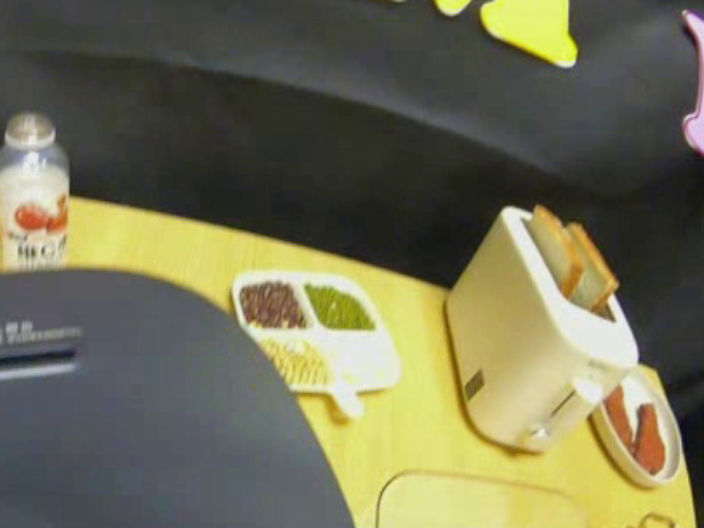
(1) Checking: how far is the surface at x=86, y=183 from my camera right now? I need it in centimetres. Tell me briefly.
Solution: The surface at x=86, y=183 sits about 62.0 centimeters away.
(2) please estimate depth for the dark rice cooker at x=44, y=475
I need it in centimetres. Tell me briefly.
Solution: 14.2 centimeters or so.
(3) How distant is the surface at x=223, y=58 from the dark rice cooker at x=44, y=475? I need it in centimetres. Tell me briefly.
Solution: About 54.8 centimeters apart.
(4) How much distance separates the camera from the surface at x=26, y=476? I need it in centimetres. Tell me briefly.
Solution: Close to 13.9 centimeters.
(5) Quick check: how far is the surface at x=49, y=508 from the surface at x=291, y=414? I need it in centimetres. Tell me briefly.
Solution: Around 9.7 centimeters.
(6) I'd like the distance from the camera to the surface at x=291, y=414. I need it in centimetres. Tell me briefly.
Solution: About 20.2 centimeters.
(7) Seen from the camera, which is farther off, the surface at x=49, y=508 or the surface at x=301, y=334? Tell me briefly.
Solution: Farther: the surface at x=301, y=334
(8) Which is nearest the camera out of the surface at x=223, y=58 and the surface at x=145, y=330? Tell me briefly.
Solution: The surface at x=145, y=330, I think.
